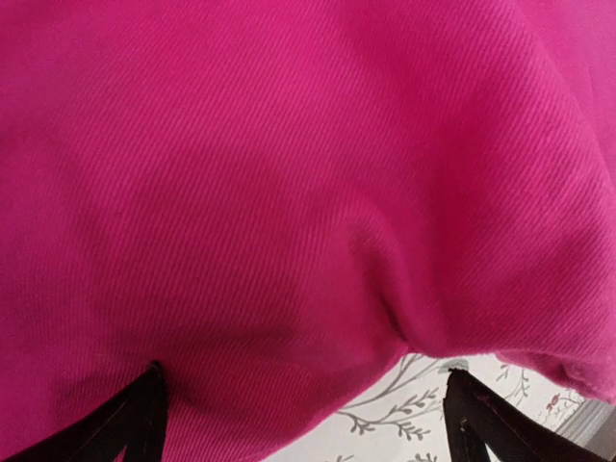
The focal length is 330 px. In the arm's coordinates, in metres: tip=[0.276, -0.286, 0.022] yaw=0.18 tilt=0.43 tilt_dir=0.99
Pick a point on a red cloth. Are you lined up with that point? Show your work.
Red cloth: at (270, 197)
Going straight down, the gripper lands at: (298, 377)
Gap right in the picture ≈ -0.008 m
Gap up in the picture ≈ 0.060 m
Picture right, in the arm's axes = (cos(yaw), sin(yaw)) = (cos(0.18), sin(0.18)) = (0.984, 0.179)
Picture up, in the arm's axes = (-sin(yaw), cos(yaw)) = (-0.179, 0.984)
Move = gap right × picture right + gap up × picture up = -0.008 × (0.984, 0.179) + 0.060 × (-0.179, 0.984) = (-0.019, 0.058) m
Goal = tip + move = (0.276, -0.286) + (-0.019, 0.058) = (0.257, -0.228) m
Distance to move = √((-0.019)² + 0.058²) = 0.061 m
Lined up (within 0.02 m)? 0.061 ≥ 0.02, so no
